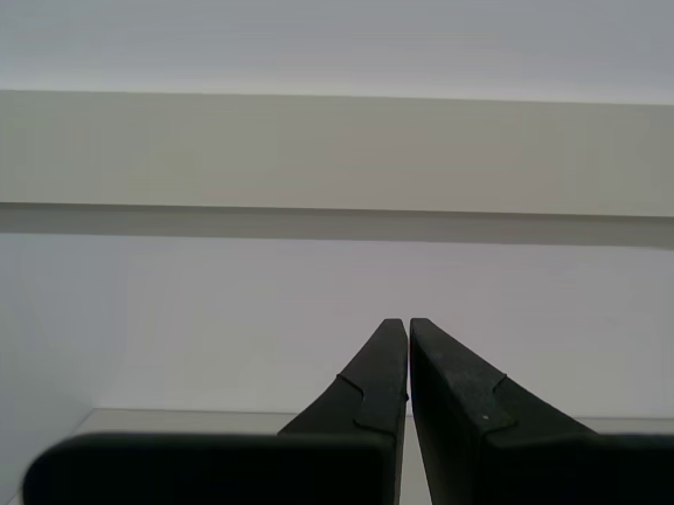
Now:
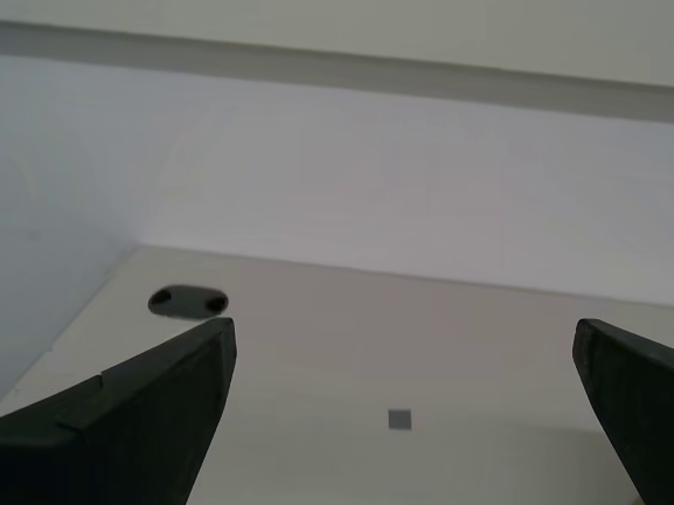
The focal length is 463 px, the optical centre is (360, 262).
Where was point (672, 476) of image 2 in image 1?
on the gripper
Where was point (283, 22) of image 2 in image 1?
[236, 183]
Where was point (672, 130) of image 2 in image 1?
[592, 249]
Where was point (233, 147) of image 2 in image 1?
[190, 297]
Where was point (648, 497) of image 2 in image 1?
on the gripper
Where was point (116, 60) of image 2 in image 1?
[78, 225]
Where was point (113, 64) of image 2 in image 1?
[76, 229]
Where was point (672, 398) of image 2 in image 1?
on the gripper
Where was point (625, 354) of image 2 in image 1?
on the gripper
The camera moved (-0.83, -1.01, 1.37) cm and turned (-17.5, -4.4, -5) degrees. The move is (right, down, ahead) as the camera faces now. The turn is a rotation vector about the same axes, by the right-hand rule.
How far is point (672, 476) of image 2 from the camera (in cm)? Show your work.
Match in image 1: it moves with the camera, so can't triangulate
Depth by eye ≈ 7.8 cm
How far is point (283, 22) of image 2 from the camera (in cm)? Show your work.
Match in image 1: (236, 183)
Lens distortion: small
Without the rotation = (236, 183) rotated by (17.5, 4.4, 5) degrees = (277, 17)
Disparity in x = 277 - 283 = -6 px, too small to triangulate
Depth by eye ≈ 45.5 cm
